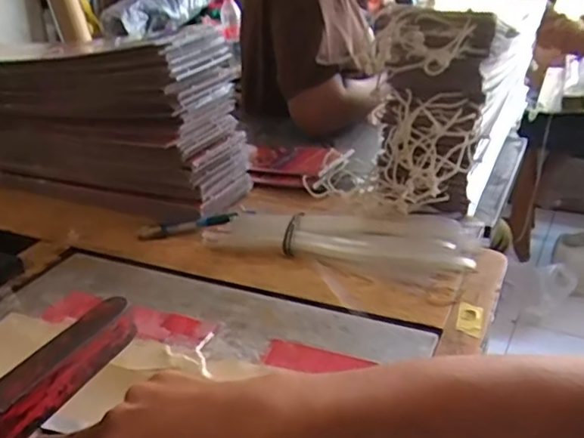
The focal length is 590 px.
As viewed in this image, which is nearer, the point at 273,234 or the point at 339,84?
the point at 273,234

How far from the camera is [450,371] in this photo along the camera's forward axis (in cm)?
36.1

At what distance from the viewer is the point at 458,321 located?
20.74 inches

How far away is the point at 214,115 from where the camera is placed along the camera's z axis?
0.751 metres

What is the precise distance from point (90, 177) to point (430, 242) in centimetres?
47.1

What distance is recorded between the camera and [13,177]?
87.2 centimetres

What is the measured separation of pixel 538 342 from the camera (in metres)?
2.214

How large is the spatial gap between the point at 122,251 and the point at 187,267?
0.094 meters

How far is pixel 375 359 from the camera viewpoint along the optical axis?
0.478m

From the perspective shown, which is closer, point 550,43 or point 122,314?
point 122,314

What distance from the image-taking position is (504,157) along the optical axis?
960 millimetres

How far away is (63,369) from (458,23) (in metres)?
0.525

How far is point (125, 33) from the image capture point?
87.50 inches

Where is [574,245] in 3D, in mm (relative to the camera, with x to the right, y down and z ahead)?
(1109, 102, 2297)

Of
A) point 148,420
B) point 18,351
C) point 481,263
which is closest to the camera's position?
point 148,420

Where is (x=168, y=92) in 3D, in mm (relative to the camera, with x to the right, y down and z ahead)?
(-142, -145, 670)

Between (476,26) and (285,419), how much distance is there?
485mm

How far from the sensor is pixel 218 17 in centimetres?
237.6

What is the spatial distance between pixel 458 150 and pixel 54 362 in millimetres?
476

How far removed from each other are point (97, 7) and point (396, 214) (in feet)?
7.119

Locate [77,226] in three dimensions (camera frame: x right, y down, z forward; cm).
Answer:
(-27.4, 0.9, 74.8)

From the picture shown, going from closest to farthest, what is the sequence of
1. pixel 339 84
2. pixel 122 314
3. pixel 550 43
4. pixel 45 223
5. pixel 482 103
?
pixel 122 314 < pixel 482 103 < pixel 45 223 < pixel 339 84 < pixel 550 43

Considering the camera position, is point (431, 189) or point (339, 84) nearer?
point (431, 189)
